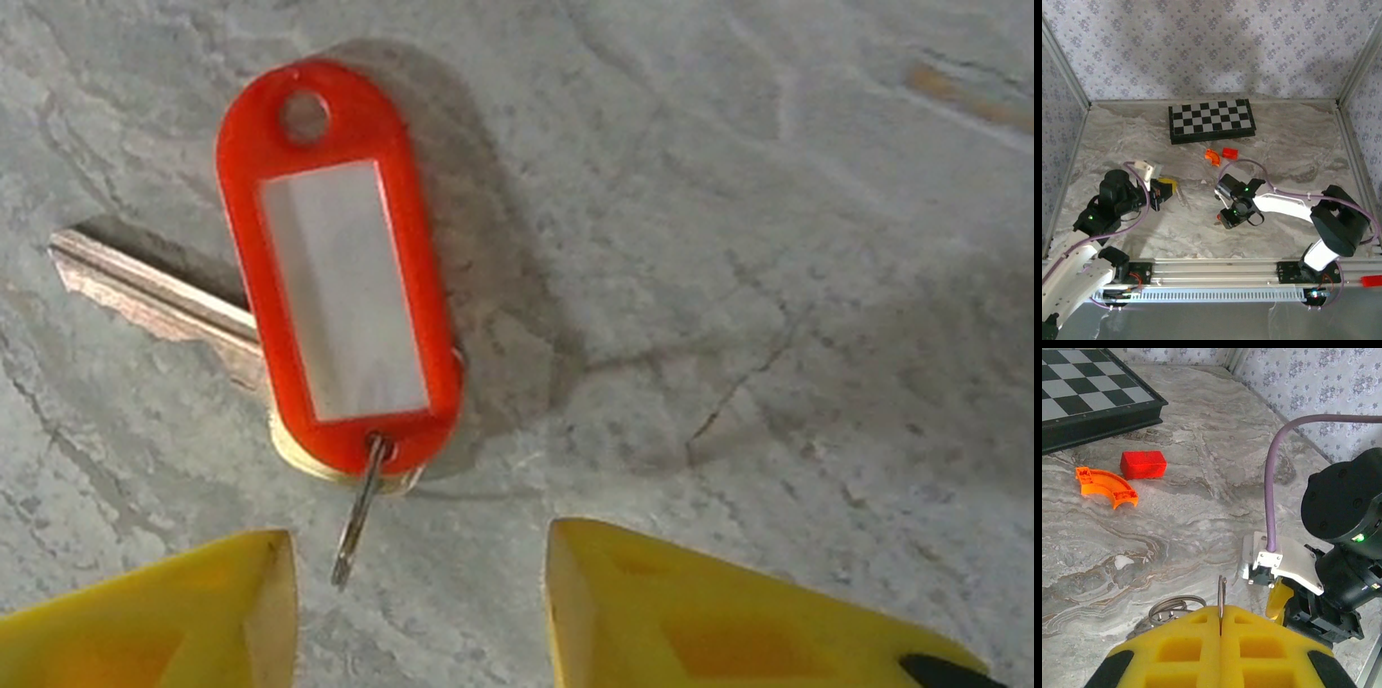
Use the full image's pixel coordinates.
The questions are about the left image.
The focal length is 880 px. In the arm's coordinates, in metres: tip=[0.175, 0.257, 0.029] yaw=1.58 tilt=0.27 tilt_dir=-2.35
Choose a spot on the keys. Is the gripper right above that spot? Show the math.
Keys: at (336, 273)
Spot straight below the gripper: (446, 490)
Offset right in the image ~ -0.012 m
Offset up in the image ~ 0.028 m
Image right, in the arm's axes = (cos(yaw), sin(yaw)) = (cos(1.58), sin(1.58)) = (-0.009, 1.000)
Image up, in the arm's axes = (-sin(yaw), cos(yaw)) = (-1.000, -0.009)
Move = offset right * image right + offset up * image up = -0.012 * (-0.009, 1.000) + 0.028 * (-1.000, -0.009) = (-0.028, -0.012) m
Target = tip + move = (0.175, 0.257) + (-0.028, -0.012) = (0.147, 0.245) m
Distance to move = sqrt((-0.028)**2 + (-0.012)**2) = 0.030 m
Lined up (within 0.02 m)? 0.030 >= 0.02, so no
